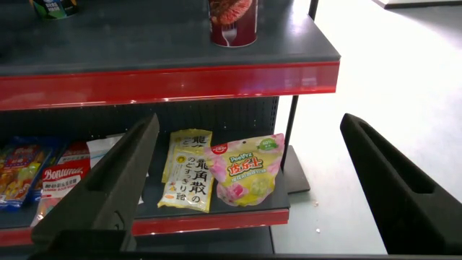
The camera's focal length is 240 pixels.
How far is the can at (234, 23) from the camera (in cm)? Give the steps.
Real size ≈ 6.1 cm
Edges: (210, 23), (256, 23)
Size in the image = 256 - 210 = 46 px
Distance = focal length * real size / size in the image = 240 * 6.1 / 46 = 31.8 cm
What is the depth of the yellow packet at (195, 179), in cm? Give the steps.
Real size ≈ 11.9 cm
Edges: (169, 176), (212, 181)
Size in the image = sqrt((212 - 169)^2 + (181 - 176)^2) = 43 px
Distance = focal length * real size / size in the image = 240 * 11.9 / 43 = 66.4 cm
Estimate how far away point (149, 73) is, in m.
0.29
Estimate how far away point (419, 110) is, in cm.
172.2
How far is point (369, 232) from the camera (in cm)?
113.2
